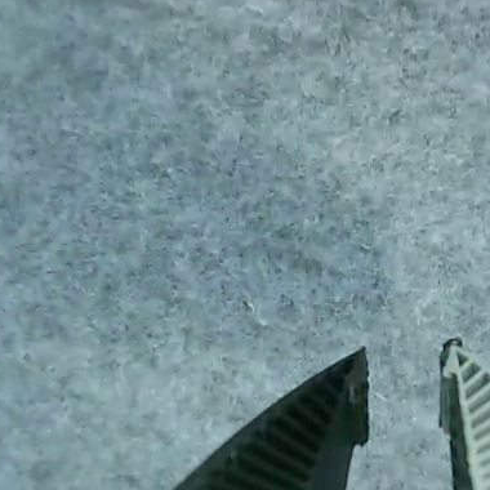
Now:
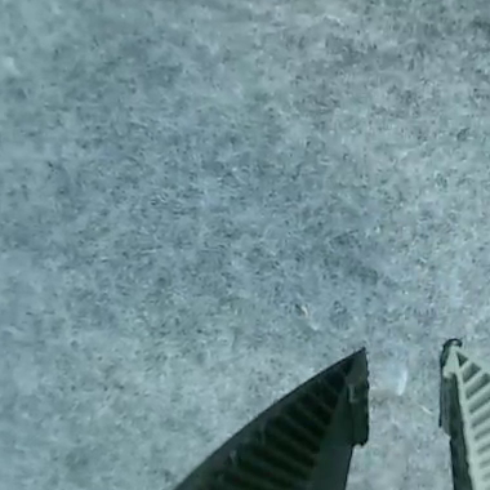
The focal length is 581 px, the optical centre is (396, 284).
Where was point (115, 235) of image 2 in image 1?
[57, 245]
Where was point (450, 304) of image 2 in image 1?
[396, 290]
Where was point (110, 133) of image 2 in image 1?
[42, 143]
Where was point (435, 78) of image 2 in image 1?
[362, 61]
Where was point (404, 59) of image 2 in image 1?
[330, 45]
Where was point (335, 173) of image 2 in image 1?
[271, 166]
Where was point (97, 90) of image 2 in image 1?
[25, 101]
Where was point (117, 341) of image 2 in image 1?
[69, 350]
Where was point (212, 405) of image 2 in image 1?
[169, 408]
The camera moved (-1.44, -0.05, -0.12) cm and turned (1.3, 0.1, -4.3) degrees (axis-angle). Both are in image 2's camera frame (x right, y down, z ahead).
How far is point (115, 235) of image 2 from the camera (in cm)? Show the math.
In image 1: (57, 245)
Lens distortion: small
With the camera's turn undone = (57, 245) rotated by (-1.3, -0.1, 4.3) degrees = (60, 233)
Parallax in x = 60 - 115 = -55 px
Pixels from centre = 60 - 396 = -336 px
Depth = (focal length × move right - pixels from centre × move ahead) / parallax = (581 × (-1.44) - (-336) × (-0.12)) / (-55) = (-836.64 - 40.32) / (-55) = -876.96 / (-55) = 15.9 cm
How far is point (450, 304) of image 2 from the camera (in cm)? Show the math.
In image 1: (396, 290)
Lens distortion: small
With the camera's turn undone = (396, 290) rotated by (-1.3, -0.1, 4.3) degrees = (394, 303)
Parallax in x = 394 - 450 = -56 px
Pixels from centre = 394 - 396 = -2 px
Depth = (focal length × move right - pixels from centre × move ahead) / parallax = (581 × (-1.44) - (-2) × (-0.12)) / (-56) = (-836.64 - 0.24) / (-56) = -836.88 / (-56) = 14.9 cm
